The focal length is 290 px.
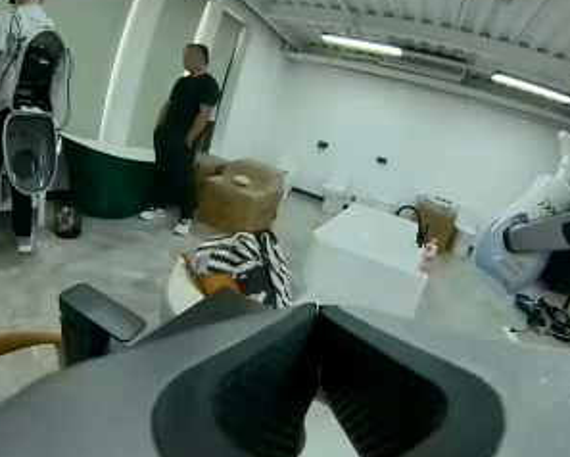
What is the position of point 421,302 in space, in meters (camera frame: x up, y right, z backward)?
(-0.694, 1.191, -2.450)

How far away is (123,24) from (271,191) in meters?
2.271

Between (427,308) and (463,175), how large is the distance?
2.713 m

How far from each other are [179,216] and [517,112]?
16.194 feet

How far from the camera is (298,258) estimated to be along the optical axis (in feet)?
9.005

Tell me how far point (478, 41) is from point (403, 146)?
6.617ft

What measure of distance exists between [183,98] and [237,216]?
3.807 ft

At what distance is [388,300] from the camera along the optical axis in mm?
1653

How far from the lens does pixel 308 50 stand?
4281mm

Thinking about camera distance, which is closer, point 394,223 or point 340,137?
point 394,223

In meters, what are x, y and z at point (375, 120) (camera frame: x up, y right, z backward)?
(1.733, 1.463, -4.310)

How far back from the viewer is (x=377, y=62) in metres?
3.883

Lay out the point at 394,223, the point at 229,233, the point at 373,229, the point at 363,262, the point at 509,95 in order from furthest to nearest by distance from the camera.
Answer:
the point at 509,95 → the point at 229,233 → the point at 394,223 → the point at 373,229 → the point at 363,262

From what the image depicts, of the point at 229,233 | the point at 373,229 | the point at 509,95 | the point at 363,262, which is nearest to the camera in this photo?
the point at 363,262

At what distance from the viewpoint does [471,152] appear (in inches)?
152.63

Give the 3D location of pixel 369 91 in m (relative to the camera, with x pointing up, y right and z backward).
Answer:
(2.210, 1.372, -4.218)

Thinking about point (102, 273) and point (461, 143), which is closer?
point (102, 273)

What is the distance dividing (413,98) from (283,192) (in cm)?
273.0

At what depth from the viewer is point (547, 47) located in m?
2.008

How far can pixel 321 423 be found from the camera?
427 millimetres

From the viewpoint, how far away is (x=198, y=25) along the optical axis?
2.936 m

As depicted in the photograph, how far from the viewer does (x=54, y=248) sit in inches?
67.55

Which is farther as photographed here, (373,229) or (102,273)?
(373,229)
